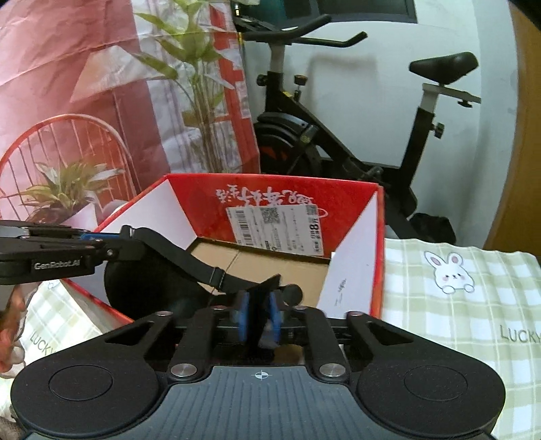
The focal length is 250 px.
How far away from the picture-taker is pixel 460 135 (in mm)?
745

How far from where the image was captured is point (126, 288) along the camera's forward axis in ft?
0.655

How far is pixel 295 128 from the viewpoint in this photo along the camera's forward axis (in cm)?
93.1

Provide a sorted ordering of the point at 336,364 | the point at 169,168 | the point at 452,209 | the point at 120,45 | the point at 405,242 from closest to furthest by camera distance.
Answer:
the point at 336,364 < the point at 405,242 < the point at 120,45 < the point at 169,168 < the point at 452,209

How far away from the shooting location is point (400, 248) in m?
0.353

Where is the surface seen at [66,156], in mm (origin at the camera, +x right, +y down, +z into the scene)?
(-465, -193, 457)

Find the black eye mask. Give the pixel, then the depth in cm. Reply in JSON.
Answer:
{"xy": [148, 270], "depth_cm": 20.6}

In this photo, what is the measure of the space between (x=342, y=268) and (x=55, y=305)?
48.0 cm

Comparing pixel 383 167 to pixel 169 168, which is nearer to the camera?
pixel 169 168

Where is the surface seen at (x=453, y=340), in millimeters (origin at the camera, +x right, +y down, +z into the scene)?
(225, 120, 207)

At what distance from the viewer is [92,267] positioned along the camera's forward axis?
0.144 m

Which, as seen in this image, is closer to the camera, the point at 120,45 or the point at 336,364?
the point at 336,364

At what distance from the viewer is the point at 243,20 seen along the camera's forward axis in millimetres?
731

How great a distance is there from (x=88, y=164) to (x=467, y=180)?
139.6 cm

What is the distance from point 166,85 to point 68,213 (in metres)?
0.450

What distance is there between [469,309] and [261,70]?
3.571ft

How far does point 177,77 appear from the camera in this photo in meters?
0.628

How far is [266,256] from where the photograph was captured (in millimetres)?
372
